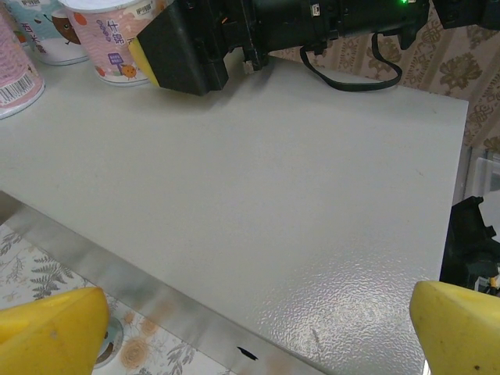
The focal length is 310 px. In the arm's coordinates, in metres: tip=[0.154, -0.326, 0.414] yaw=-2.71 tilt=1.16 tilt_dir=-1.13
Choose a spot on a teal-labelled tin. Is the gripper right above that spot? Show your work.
Teal-labelled tin: at (42, 19)
Going straight down, the gripper lands at: (262, 340)
Gap right in the picture ≈ -0.174 m
Gap up in the picture ≈ 0.235 m
Picture right, in the arm's axes = (cos(yaw), sin(yaw)) = (cos(-2.71), sin(-2.71)) = (-0.908, -0.418)
Picture up, in the arm's axes = (-sin(yaw), cos(yaw)) = (0.418, -0.908)
Move = gap right * picture right + gap up * picture up = -0.174 * (-0.908, -0.418) + 0.235 * (0.418, -0.908) = (0.256, -0.141) m
Goal = tip + move = (0.154, -0.326) + (0.256, -0.141) = (0.410, -0.467) m
Distance to move = sqrt(0.256^2 + (-0.141)^2) = 0.292 m
Lined up (within 0.02 m)? 0.292 >= 0.02, so no
